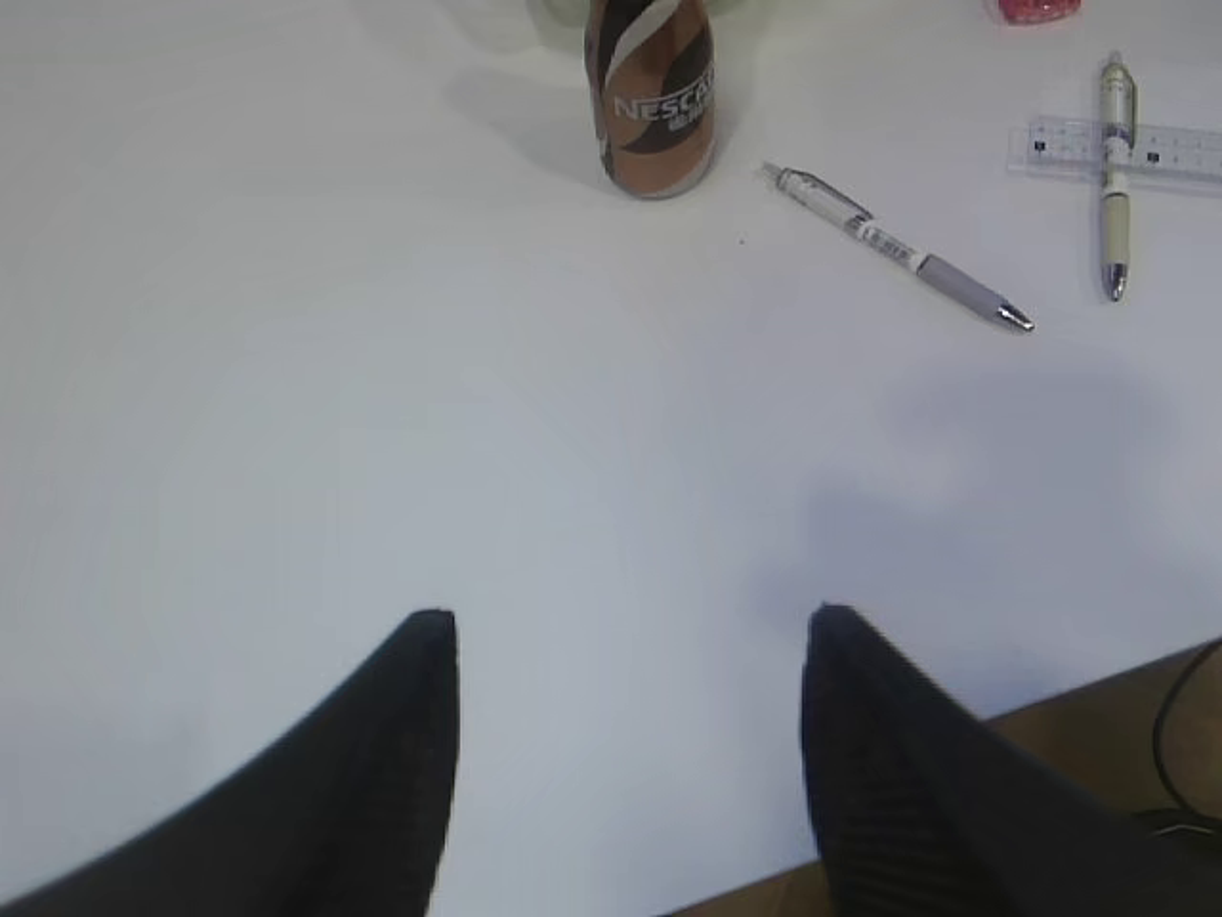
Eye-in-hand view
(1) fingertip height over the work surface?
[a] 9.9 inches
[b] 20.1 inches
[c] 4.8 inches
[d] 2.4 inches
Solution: [a]
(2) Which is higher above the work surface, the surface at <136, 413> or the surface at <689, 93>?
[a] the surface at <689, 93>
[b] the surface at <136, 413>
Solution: [a]
